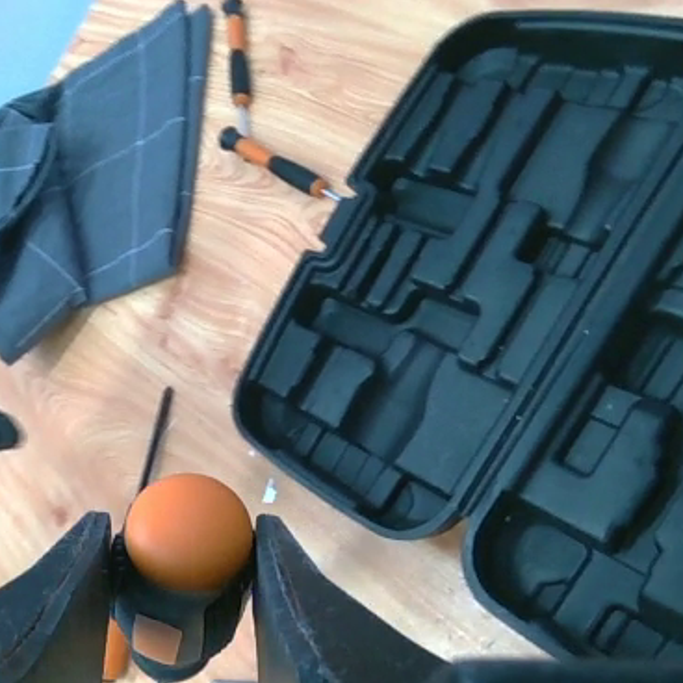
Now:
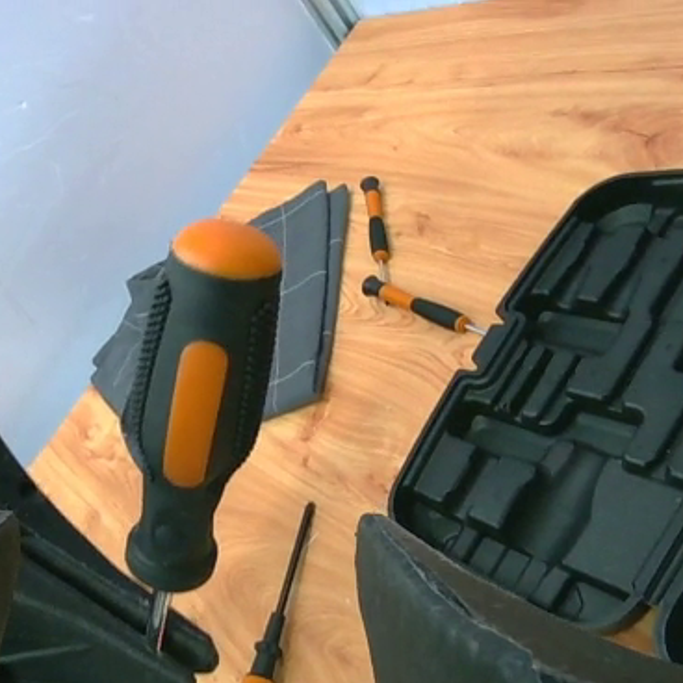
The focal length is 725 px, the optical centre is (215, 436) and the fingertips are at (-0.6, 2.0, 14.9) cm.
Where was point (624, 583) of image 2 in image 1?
[447, 487]
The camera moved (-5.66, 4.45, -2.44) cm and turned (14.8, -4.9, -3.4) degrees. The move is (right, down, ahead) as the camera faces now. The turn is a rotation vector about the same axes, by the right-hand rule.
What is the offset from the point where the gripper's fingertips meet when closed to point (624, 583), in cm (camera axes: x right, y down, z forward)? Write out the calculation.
Match in image 1: (447, 487)
Lens distortion: small
Without the rotation = (447, 487) rotated by (-14.8, 4.9, 3.4) degrees = (524, 706)
Disparity in y = 706 - 583 = 123 px
Pixels from centre = 706 - 436 = 270 px
Depth = (focal length * move down - pixels from centre * move ahead) / disparity = (725 * 4.45 - 270 * (-2.44)) / 123 = (3226.25 - (-658.8)) / 123 = 3885.05 / 123 = 31.6 cm
Right of the camera ≈ 18.0 cm
Down from the camera ≈ 6.5 cm
From the fingertips = (right, down, depth) - fingertips = (18.0, 6.5, 31.6) - (-0.6, 2.0, 14.9) = (18.6, 4.5, 16.7) cm
Between the fingers? no
